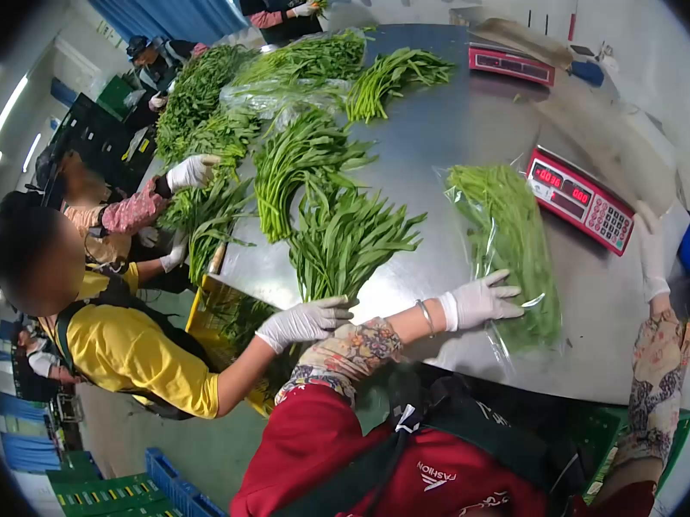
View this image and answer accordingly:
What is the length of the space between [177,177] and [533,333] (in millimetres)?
849

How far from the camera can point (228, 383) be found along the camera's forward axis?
16.25 inches

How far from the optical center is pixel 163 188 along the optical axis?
556 mm

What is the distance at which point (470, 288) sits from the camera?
366 millimetres

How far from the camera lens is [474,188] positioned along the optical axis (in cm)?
47.4

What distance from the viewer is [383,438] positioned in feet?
0.65

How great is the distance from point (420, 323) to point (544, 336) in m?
0.25

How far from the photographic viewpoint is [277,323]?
461 mm

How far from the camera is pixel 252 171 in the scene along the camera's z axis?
0.77 meters

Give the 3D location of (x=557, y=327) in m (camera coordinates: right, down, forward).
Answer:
(0.382, 0.123, 0.350)

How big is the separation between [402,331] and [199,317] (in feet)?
3.29

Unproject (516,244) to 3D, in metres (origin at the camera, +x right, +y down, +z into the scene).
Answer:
(0.289, -0.025, 0.380)

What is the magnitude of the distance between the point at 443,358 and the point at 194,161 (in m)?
0.71

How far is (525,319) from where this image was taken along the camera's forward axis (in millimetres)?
370

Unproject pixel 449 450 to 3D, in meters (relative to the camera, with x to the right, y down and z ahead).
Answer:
(0.096, 0.179, 0.184)

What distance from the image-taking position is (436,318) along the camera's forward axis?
35.6 cm

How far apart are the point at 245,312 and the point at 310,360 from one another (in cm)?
94.7

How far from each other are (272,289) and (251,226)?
20.0 centimetres
